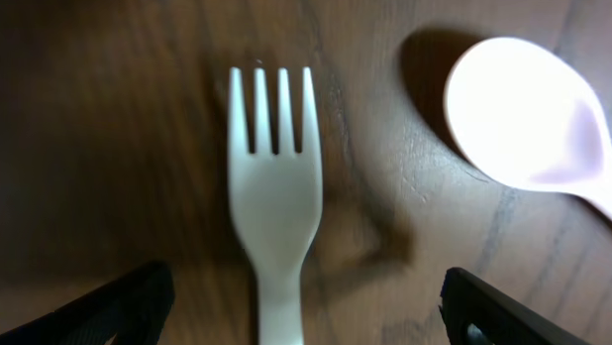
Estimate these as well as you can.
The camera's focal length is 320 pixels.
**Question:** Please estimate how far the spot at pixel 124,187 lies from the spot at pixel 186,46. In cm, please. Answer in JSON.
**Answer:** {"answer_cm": 4.4}

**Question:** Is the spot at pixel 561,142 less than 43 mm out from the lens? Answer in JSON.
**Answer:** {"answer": false}

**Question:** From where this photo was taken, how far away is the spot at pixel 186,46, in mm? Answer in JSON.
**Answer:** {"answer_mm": 79}

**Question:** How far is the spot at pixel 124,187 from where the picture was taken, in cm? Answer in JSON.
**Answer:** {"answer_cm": 9.1}

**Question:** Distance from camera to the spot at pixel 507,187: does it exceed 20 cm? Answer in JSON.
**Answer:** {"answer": false}

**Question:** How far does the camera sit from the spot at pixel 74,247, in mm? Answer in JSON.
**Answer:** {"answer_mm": 96}

